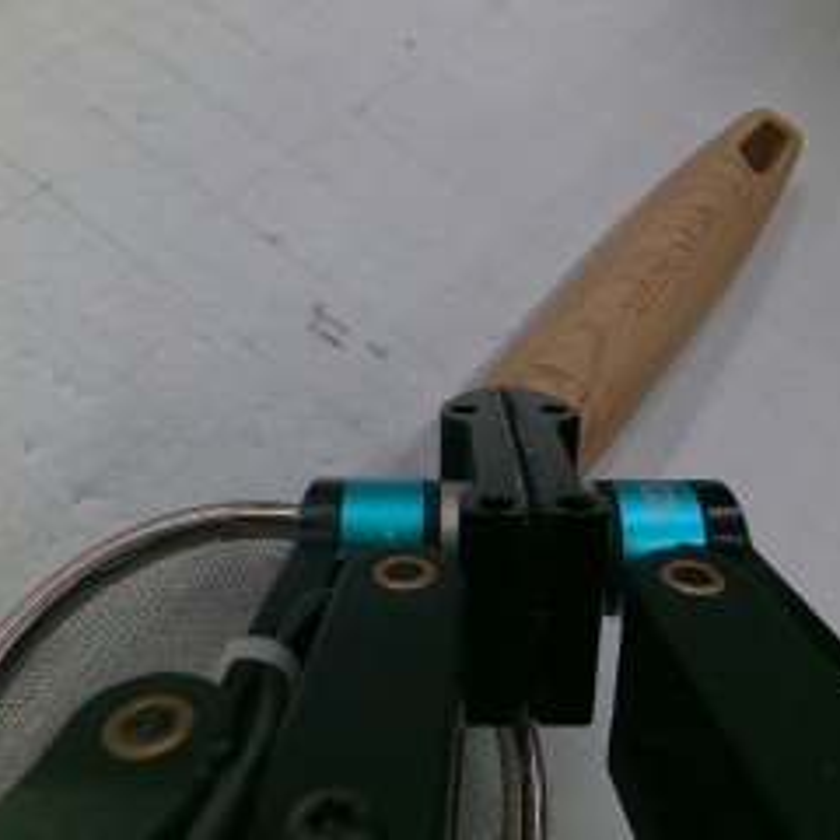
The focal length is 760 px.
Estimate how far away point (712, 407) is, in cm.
14.5
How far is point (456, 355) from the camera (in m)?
0.137
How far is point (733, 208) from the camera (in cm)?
15.5
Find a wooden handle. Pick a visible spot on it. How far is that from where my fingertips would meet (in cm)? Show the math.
Where the fingertips would meet: pixel (495, 470), depth ≈ 11.4 cm
Wooden handle: pixel (617, 320), depth ≈ 12.4 cm
Forward = object depth − fingertip depth = 12.4 − 11.4 = 1.0 cm
Right of the fingertips ≈ 2.1 cm
Down from the fingertips ≈ -2.4 cm
Total distance = √(forward² + right² + down²) = √(1.0² + 2.1² + (-2.4)²) = 3.3 cm
